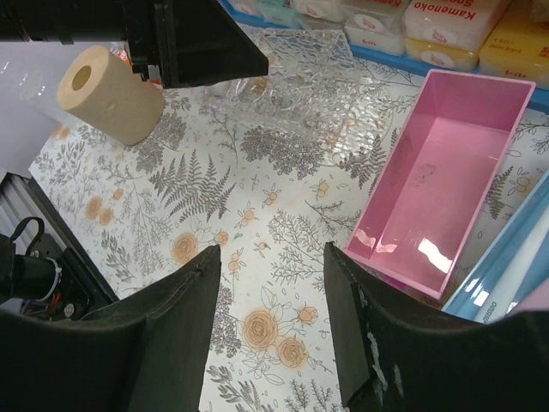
1. Estimate, in the real 3D scene, the distance from pixel (111, 300) to pixel (190, 248). I need it in cm.
Taking depth into account, pixel (111, 300) and pixel (190, 248) are 14.8 centimetres apart.
2. Am I right that pixel (75, 128) is closer to the camera than pixel (152, 166), or not? Write 1 for yes and 0 for no.
0
3. How far is pixel (190, 248) from where the picture was taken (cm)?
The range from the camera to pixel (190, 248) is 42.3 centimetres.
4. What depth does the camera see pixel (111, 300) at (cm)?
The range from the camera to pixel (111, 300) is 46.2 centimetres.
5. Quick one: depth of pixel (459, 96) (cm)?
From the lens, pixel (459, 96) is about 28.2 centimetres away.
6. Depth order question: does pixel (398, 216) come after pixel (238, 239) going away from the camera? Write 1 for yes and 0 for no.
0
